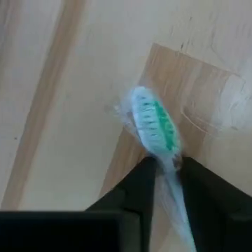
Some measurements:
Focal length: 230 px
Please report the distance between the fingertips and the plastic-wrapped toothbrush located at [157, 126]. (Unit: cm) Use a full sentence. The straight-line distance between the gripper tips and the plastic-wrapped toothbrush located at [157, 126] is 2.6 centimetres.
